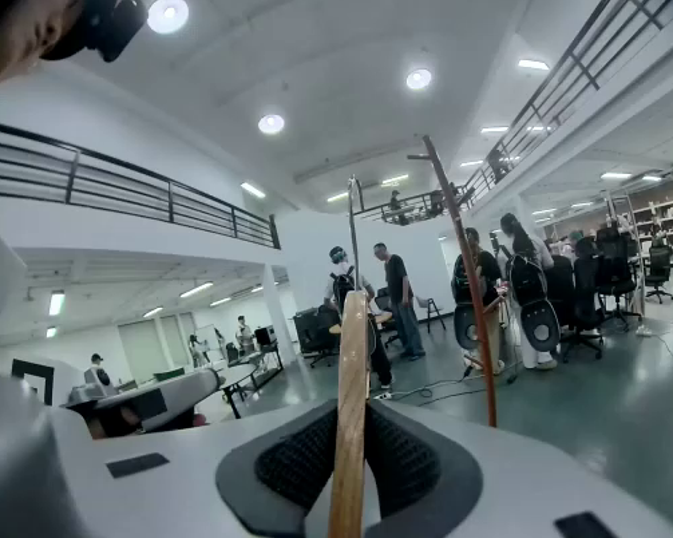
### whether the spot at pixel (478, 138) is farther from the viewer than the coat stand at pixel (475, 288)
A: No B: Yes
B: Yes

### whether the spot at pixel (517, 300) is farther from the viewer than the spot at pixel (361, 158)
A: Yes B: No
B: No

### whether the spot at pixel (454, 348) is farther from the viewer than the spot at pixel (285, 138)
A: No B: Yes
A: No

### whether the spot at pixel (472, 131) is farther from the viewer than the spot at pixel (430, 376)
A: Yes B: No
A: Yes

### Roughly how far is the coat stand at pixel (475, 288) from the spot at pixel (454, 348) in the actual scene?
A: 5.6 meters B: 2.8 meters C: 11.3 meters D: 1.4 meters
B: 2.8 meters

### Distance, the spot at pixel (285, 138) to the spot at pixel (430, 376)?
A: 13.5 meters B: 28.1 meters C: 6.5 meters D: 3.1 meters
C: 6.5 meters

### How far is the spot at pixel (361, 158) to the spot at pixel (517, 300)?
A: 13.7 meters B: 3.5 meters C: 6.9 meters
C: 6.9 meters

### How far is the spot at pixel (478, 138) away from the spot at pixel (472, 131)?
A: 0.4 meters B: 0.3 meters
A: 0.4 meters

